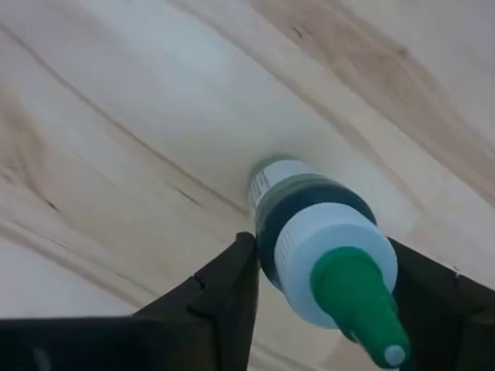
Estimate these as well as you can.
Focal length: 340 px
How far the fingers are from the green-tipped bottle at [310, 247], in centimetres? Leave out the unit. Answer: 3.6
